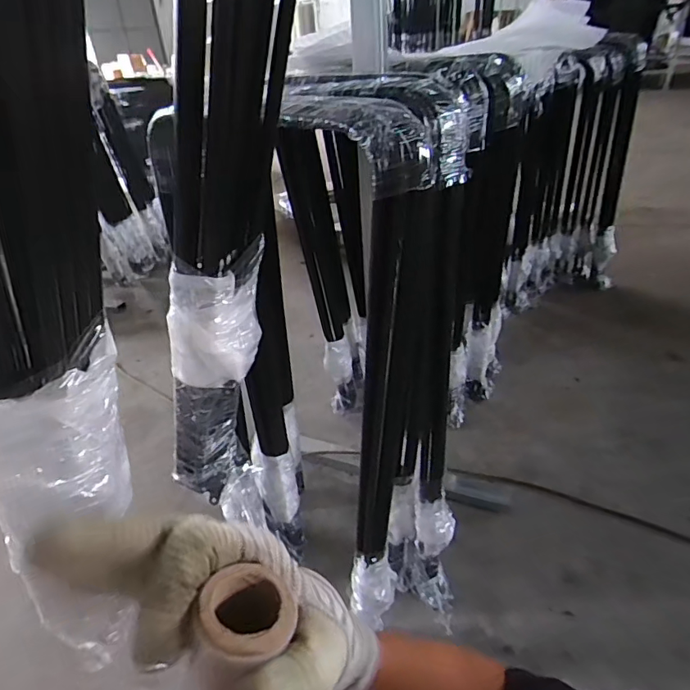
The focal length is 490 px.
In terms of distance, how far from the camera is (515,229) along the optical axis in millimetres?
1582

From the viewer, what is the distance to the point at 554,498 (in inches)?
40.66

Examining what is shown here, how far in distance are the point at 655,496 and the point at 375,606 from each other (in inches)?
26.56

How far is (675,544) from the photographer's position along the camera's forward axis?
3.109ft

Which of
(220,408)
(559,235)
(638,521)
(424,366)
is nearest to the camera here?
(220,408)

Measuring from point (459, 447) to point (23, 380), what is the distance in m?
1.15

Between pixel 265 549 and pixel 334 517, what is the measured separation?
3.064ft

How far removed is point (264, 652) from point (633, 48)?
1646 millimetres

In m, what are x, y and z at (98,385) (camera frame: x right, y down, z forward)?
(-0.126, 0.021, 0.250)

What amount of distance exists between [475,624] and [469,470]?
1.319 ft

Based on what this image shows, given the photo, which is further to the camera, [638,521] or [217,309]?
[638,521]

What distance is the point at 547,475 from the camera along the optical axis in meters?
1.09

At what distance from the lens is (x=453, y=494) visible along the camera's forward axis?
105.3 centimetres

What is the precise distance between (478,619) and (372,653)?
0.72 meters

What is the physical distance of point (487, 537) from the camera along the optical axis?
96.2 centimetres

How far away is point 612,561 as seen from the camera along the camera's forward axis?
0.92m

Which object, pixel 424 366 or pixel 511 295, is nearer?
pixel 424 366

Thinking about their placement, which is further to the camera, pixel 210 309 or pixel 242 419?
pixel 242 419

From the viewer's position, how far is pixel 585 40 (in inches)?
51.49

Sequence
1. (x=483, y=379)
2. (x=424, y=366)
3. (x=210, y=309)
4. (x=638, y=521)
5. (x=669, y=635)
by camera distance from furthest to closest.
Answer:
1. (x=483, y=379)
2. (x=638, y=521)
3. (x=669, y=635)
4. (x=424, y=366)
5. (x=210, y=309)

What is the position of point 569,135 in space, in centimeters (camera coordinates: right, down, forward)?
(68.4, -63.6, 148.5)

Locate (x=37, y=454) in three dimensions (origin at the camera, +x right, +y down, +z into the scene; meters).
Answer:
(-0.147, 0.052, 0.234)

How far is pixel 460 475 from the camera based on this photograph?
3.887ft
